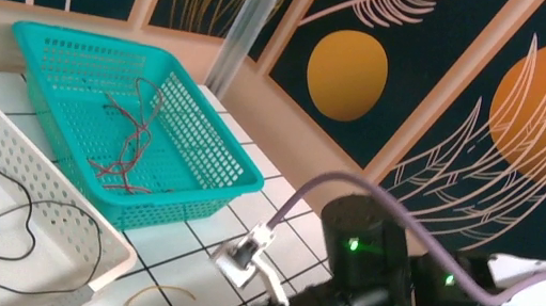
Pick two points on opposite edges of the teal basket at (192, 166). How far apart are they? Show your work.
True span ≈ 34.9 cm
Edges: (56, 27), (195, 218)
Apparent span = √((195 - 56)² + (218 - 27)²) = 236 px
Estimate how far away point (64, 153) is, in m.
0.516
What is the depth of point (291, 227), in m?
0.771
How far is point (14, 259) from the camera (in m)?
0.445
